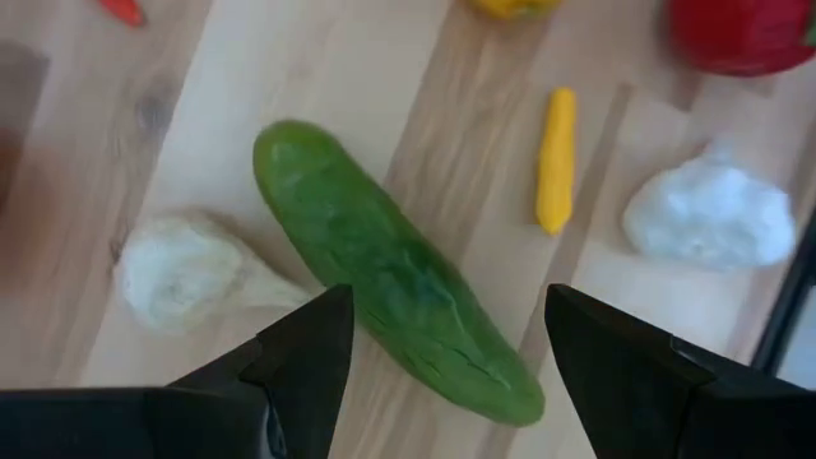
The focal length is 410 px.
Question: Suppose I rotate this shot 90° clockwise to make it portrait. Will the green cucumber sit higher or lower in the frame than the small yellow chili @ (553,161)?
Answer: higher

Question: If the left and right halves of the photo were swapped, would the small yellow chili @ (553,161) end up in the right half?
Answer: no

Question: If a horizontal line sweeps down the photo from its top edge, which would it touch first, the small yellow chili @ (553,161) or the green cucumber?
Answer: the small yellow chili

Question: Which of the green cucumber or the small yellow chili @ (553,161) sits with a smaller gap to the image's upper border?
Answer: the small yellow chili

